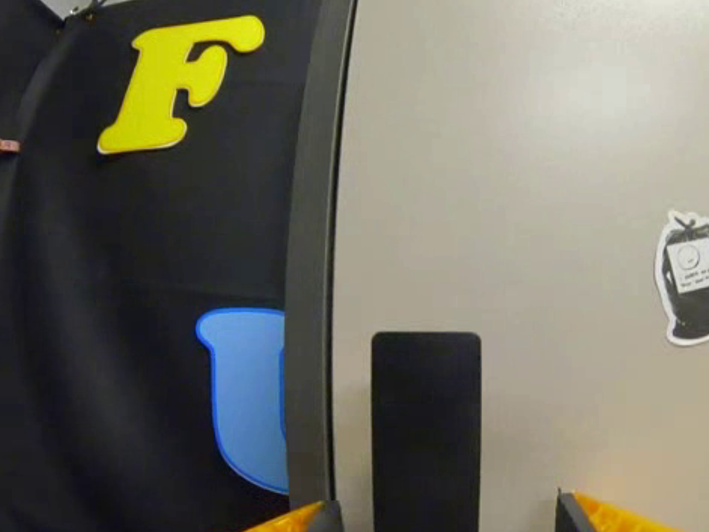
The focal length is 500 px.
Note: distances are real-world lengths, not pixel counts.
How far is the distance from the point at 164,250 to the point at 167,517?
454mm

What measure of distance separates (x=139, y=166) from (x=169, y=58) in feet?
0.808

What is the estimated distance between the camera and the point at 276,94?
71.4cm

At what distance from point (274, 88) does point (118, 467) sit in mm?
708

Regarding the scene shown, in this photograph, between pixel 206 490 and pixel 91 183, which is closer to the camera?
pixel 206 490

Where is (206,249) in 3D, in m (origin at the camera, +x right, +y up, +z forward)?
(-0.213, 0.028, 0.674)

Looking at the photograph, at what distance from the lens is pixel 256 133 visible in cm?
70.2

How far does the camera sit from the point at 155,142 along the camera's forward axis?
72.5cm

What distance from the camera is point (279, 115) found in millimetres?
704

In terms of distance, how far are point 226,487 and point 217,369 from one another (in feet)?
0.636

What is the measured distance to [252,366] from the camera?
61.1 cm

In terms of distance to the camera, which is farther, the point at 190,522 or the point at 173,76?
the point at 173,76

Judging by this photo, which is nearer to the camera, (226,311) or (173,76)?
(226,311)

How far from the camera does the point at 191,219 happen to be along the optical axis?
68.7 cm

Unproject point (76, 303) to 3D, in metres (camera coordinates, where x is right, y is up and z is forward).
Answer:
(-0.450, -0.062, 0.684)

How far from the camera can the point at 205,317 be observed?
2.115 ft

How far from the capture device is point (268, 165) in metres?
0.686

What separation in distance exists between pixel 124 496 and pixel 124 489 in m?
0.015

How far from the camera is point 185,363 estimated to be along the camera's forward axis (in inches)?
25.44

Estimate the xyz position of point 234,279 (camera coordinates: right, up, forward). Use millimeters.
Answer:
(-168, -20, 658)

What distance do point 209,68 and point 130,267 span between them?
393mm
